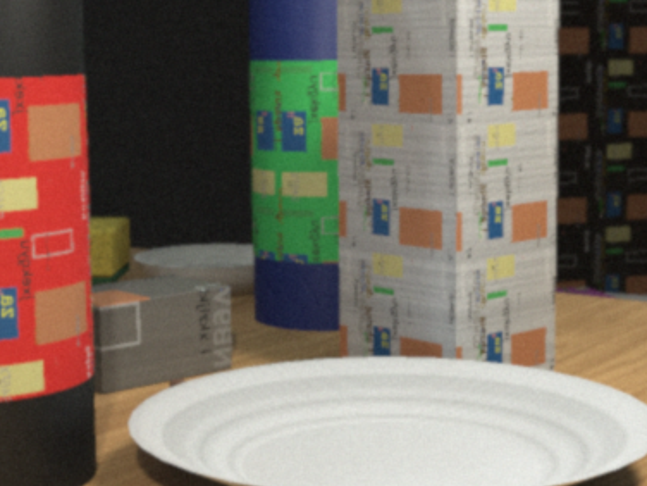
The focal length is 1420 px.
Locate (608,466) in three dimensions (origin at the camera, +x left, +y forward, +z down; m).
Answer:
(-0.097, 0.492, 0.076)

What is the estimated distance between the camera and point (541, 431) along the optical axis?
582 mm

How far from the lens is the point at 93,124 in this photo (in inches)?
77.99

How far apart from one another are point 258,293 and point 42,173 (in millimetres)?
350

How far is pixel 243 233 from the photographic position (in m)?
2.27

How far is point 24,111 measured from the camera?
0.50 m

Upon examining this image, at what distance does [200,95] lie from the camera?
7.089ft

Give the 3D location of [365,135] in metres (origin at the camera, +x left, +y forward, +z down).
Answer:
(-0.020, 0.675, -0.051)

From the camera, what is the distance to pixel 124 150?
203.5 centimetres

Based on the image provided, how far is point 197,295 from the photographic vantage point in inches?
27.97

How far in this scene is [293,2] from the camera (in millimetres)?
801

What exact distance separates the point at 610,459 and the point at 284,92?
36.0cm
